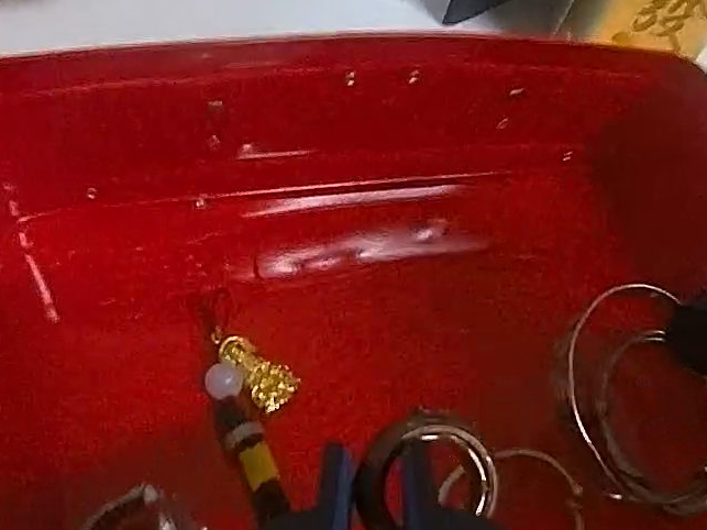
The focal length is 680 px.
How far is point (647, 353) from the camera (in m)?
0.23
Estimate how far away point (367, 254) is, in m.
0.23
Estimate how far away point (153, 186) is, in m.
0.21
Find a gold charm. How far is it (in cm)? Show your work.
Position in the image: (271, 384)
Opposite edges: (221, 337), (286, 402)
Size in pixels = √((286 − 221)² + (402 − 337)²) = 92 px
Real size ≈ 2.7 cm
Distance from the camera = focal length × real size ÷ size in pixels = 680 × 2.7 ÷ 92 = 20.0 cm
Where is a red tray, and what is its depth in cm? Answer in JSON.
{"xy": [405, 216], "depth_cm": 23.8}
